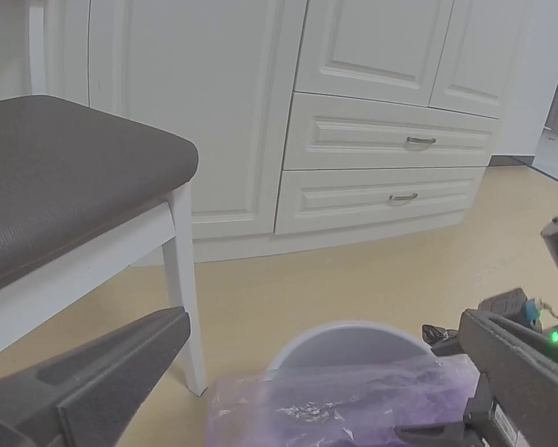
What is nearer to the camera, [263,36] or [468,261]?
[263,36]

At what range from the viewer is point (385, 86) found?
0.627 meters

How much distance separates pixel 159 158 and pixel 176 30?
35.7 centimetres

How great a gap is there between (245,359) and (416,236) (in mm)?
710

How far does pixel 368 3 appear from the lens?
19.79 inches

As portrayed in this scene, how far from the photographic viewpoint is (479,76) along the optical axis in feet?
2.274

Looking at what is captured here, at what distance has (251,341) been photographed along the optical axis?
610 mm

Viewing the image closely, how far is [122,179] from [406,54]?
0.677m

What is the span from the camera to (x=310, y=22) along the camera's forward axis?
503 mm

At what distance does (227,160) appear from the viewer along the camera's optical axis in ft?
2.066

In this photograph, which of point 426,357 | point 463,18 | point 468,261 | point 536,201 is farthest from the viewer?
point 536,201

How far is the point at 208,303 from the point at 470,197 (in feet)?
3.172

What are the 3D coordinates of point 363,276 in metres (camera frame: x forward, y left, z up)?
(0.799, -0.226, -0.149)

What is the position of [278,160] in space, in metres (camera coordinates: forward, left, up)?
(0.662, 0.003, 0.141)

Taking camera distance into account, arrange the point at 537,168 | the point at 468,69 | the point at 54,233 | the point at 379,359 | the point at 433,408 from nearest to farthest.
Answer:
1. the point at 54,233
2. the point at 433,408
3. the point at 379,359
4. the point at 468,69
5. the point at 537,168

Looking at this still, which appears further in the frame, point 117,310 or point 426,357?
point 117,310

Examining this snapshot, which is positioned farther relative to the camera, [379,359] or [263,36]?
[263,36]

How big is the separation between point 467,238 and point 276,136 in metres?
0.833

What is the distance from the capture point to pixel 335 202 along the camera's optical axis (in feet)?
2.570

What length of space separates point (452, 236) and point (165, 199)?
1.025m

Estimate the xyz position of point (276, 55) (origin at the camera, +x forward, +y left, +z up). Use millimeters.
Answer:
(527, 11, 325)

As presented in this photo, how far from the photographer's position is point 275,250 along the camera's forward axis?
0.832 m

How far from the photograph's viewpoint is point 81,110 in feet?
1.057
